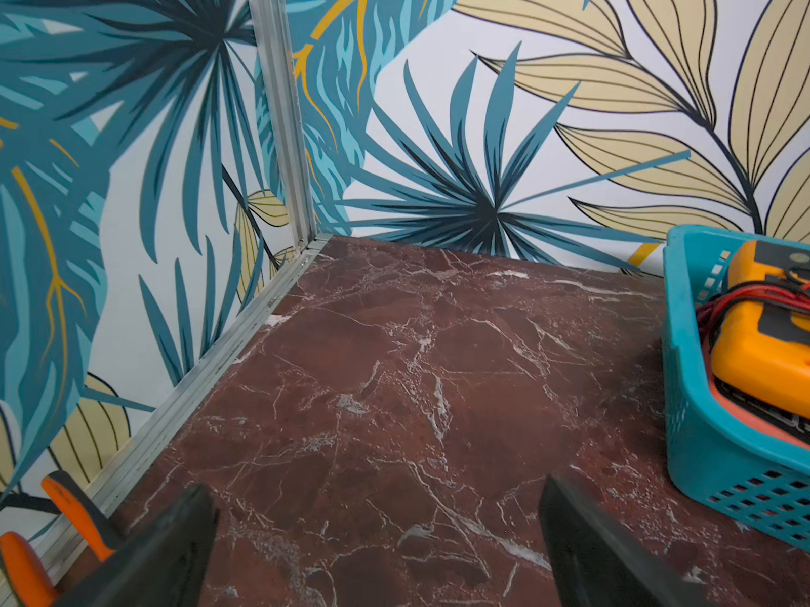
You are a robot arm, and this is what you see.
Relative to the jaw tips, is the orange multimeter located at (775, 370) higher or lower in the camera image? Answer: The orange multimeter located at (775, 370) is higher in the camera image.
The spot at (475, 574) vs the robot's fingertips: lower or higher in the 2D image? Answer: The spot at (475, 574) is lower in the 2D image.
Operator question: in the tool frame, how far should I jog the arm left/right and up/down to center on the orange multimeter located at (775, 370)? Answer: Go 225 millimeters right and 31 millimeters down.
